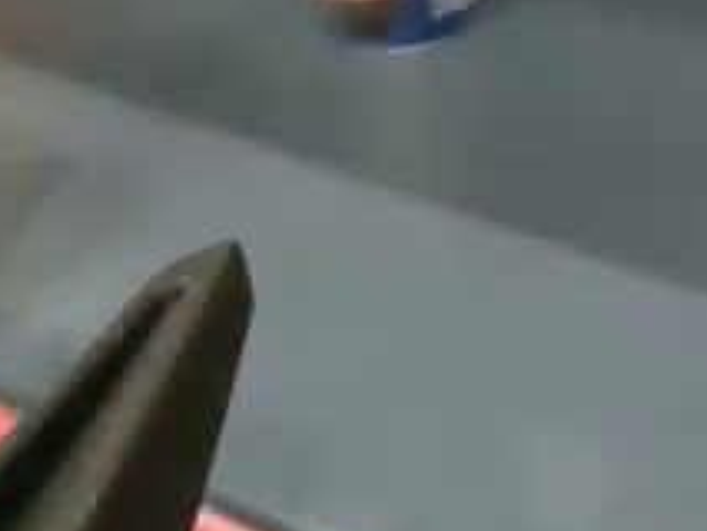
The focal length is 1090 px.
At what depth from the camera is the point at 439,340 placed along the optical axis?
36.0 centimetres

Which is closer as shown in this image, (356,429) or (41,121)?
(356,429)

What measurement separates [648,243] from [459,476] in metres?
0.108

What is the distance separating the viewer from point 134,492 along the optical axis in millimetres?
96

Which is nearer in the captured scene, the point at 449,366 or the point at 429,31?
the point at 449,366

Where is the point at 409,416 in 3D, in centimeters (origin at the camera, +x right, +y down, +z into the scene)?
(1.9, 4.7, 34.3)

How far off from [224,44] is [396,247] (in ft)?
0.508

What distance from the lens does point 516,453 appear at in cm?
32.5

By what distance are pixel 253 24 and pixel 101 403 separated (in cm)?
41.9

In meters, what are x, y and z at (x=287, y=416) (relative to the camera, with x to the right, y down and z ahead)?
(-0.019, 0.048, 0.354)

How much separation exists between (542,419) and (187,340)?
23.6 centimetres

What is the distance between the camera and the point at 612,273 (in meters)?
0.362

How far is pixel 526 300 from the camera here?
363mm

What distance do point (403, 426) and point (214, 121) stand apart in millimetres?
178

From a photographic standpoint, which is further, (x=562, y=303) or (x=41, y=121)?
(x=41, y=121)

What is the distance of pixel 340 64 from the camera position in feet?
1.551

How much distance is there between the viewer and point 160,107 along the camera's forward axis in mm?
477

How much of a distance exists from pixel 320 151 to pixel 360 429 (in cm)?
13.5

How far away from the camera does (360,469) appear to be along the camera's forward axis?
0.334 m

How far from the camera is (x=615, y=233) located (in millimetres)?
373

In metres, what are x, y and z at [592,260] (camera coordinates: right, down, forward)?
(0.083, -0.002, 0.367)
